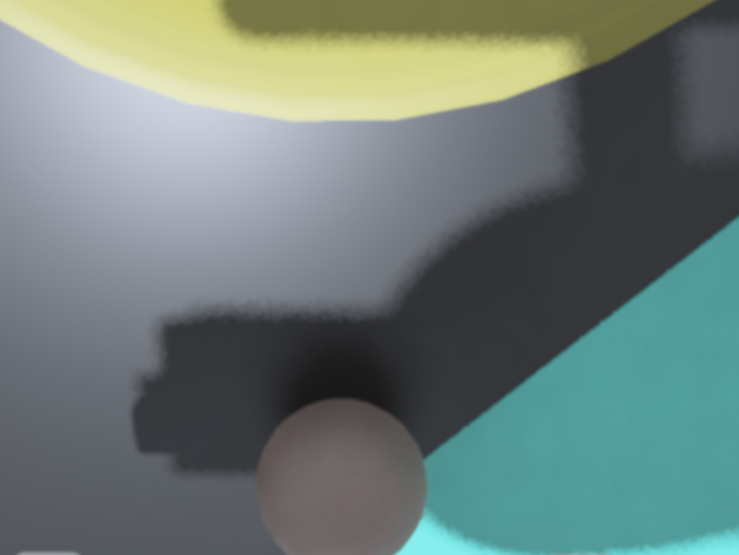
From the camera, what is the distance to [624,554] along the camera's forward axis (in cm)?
13.5

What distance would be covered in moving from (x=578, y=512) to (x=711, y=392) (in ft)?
0.101

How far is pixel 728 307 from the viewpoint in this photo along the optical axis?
0.383 ft

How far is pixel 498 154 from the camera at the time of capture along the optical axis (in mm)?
106

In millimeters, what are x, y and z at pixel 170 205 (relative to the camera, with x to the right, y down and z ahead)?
(-30, -11, 106)

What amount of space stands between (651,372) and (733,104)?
42 millimetres

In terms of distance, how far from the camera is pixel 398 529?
3.96 inches

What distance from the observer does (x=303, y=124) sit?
0.103 metres

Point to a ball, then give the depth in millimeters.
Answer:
[342,487], 97 millimeters

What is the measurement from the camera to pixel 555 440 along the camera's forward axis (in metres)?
0.125

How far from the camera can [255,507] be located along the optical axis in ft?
0.418

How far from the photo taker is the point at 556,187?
10.8 centimetres

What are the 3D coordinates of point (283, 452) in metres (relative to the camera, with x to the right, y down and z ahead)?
(-0.012, 0.025, 0.102)
